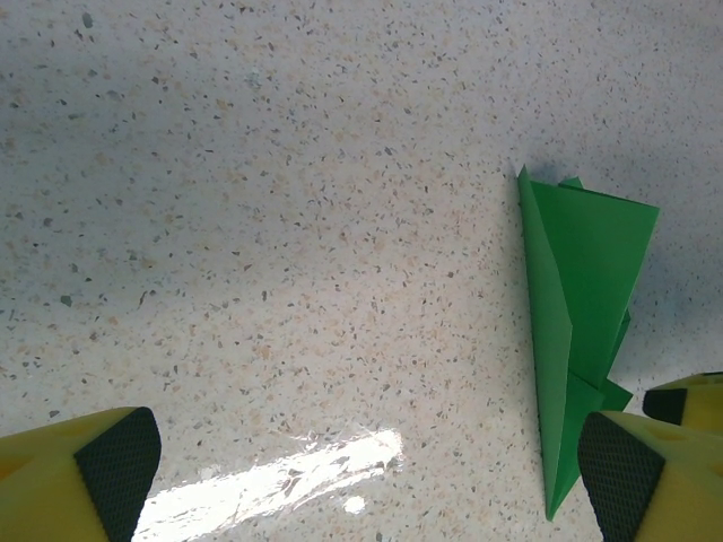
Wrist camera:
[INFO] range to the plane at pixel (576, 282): 0.267 metres
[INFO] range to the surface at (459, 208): 0.246 metres
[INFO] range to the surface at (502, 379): 0.257 metres
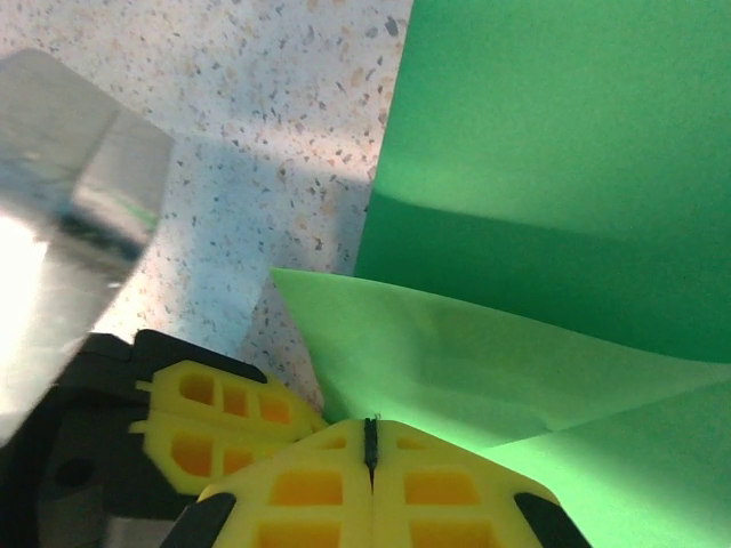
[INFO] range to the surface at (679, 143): 0.083 metres
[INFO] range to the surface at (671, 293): 0.087 metres
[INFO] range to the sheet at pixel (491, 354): 0.105 metres
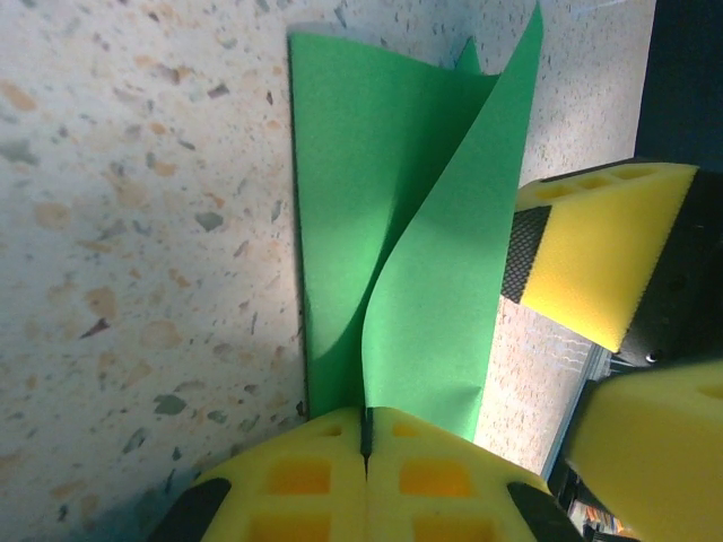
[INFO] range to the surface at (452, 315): 0.104 metres
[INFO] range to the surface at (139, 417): 0.058 metres
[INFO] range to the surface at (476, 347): 0.111 metres
